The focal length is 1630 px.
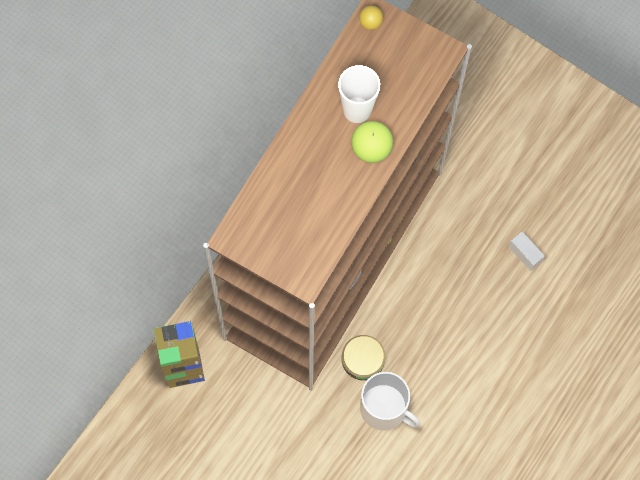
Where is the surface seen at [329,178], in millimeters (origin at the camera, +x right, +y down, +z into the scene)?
(15, -99, 2630)

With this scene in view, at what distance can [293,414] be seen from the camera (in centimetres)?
316.1

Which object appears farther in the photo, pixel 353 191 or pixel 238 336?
pixel 238 336

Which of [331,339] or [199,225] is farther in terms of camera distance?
[199,225]

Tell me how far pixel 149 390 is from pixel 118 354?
2.712 ft

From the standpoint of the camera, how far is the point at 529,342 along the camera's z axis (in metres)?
3.206

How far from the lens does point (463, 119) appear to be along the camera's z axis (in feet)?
10.968

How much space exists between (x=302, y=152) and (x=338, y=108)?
9.7 cm

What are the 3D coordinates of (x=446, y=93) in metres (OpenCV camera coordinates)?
(0.221, -0.256, 2.843)

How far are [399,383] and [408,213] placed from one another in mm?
367

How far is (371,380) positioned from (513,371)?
29.8 cm

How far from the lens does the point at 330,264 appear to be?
8.489ft

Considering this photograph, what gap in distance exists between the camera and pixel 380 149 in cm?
258.8

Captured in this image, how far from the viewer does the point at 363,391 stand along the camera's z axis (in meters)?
3.063

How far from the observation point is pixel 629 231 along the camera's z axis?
327.5 cm

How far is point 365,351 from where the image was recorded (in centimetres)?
316.3

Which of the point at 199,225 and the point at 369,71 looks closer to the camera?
the point at 369,71

